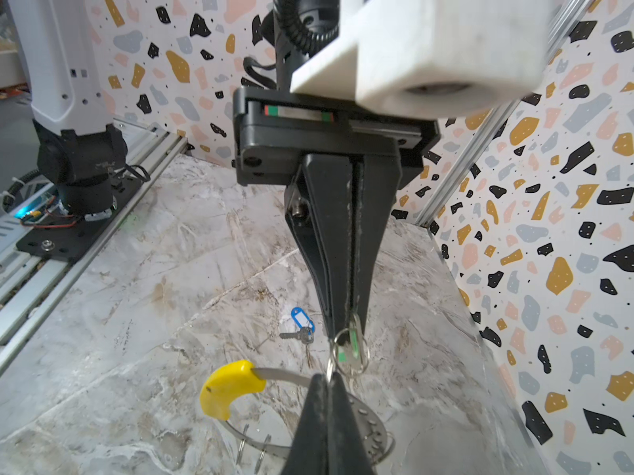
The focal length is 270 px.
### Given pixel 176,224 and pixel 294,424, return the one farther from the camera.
Pixel 176,224

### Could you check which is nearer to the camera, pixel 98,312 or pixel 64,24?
Pixel 64,24

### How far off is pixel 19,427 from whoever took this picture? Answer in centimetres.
~26.4 centimeters

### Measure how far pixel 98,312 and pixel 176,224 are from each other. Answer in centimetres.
~18.2 centimeters

